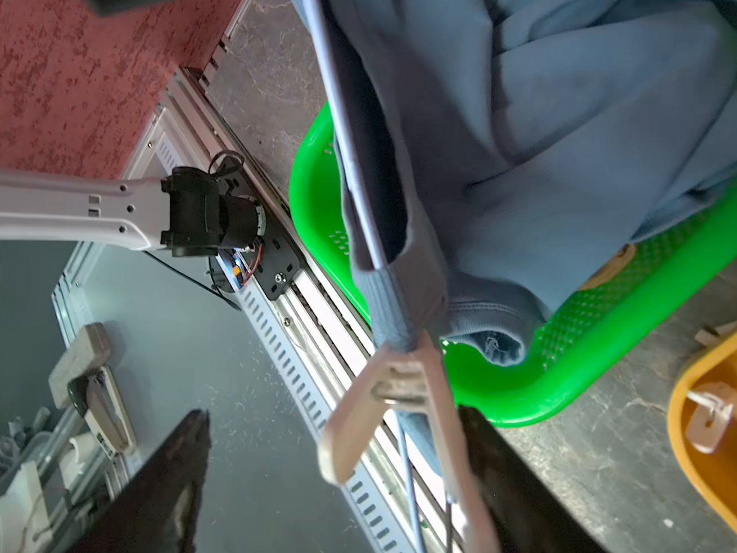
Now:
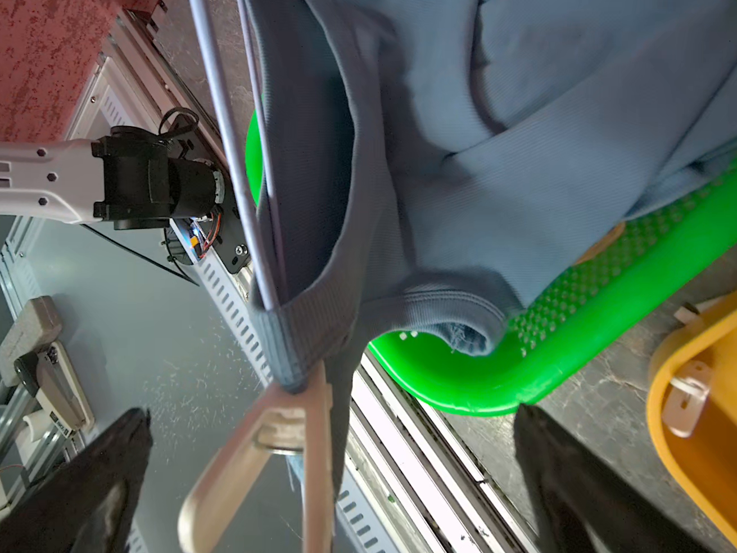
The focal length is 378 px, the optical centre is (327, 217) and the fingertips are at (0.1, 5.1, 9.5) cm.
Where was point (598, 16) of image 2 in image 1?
[600, 67]
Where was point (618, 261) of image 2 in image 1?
[629, 280]
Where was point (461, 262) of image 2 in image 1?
[487, 280]
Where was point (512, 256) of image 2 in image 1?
[535, 272]
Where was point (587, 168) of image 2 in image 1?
[596, 195]
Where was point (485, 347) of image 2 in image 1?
[518, 355]
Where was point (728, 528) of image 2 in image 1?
out of view
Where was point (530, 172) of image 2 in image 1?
[546, 199]
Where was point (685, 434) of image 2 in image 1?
[709, 450]
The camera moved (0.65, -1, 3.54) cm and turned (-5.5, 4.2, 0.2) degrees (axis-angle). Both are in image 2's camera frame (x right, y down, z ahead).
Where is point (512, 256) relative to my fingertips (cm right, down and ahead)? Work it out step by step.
Match in image 1: (535, 272)
Lens distortion: small, but non-square pixels can throw off triangulation
Estimated depth ≈ 23.2 cm
Right of the camera ≈ 11.4 cm
Down from the camera ≈ 2.2 cm
Offset = (right, down, depth) - fingertips = (11.4, 2.2, 23.2) - (0.1, 5.1, 9.5) = (11.3, -2.9, 13.7) cm
Is that point where the fingertips would close? no
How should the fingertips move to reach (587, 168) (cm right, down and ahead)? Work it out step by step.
Match in image 1: (596, 195)
Lens distortion: small
Corrected for the turn = (596, 195) rotated by (5.5, -4.2, -0.2) degrees = (559, 159)
Shift in x = 559 - 587 = -28 px
Pixels from centre = 559 - 327 = 232 px
Depth = (focal length * move right - pixels from centre * move ahead) / shift = (378 * 0.65 - 232 * 3.54) / (-28) = (245.7 - 821.28) / (-28) = -575.58 / (-28) = 20.6 cm
Right of the camera ≈ 14.2 cm
Down from the camera ≈ -2.5 cm
Offset = (right, down, depth) - fingertips = (14.2, -2.5, 20.6) - (0.1, 5.1, 9.5) = (14.1, -7.6, 11.1) cm
Is that point where the fingertips would close? no
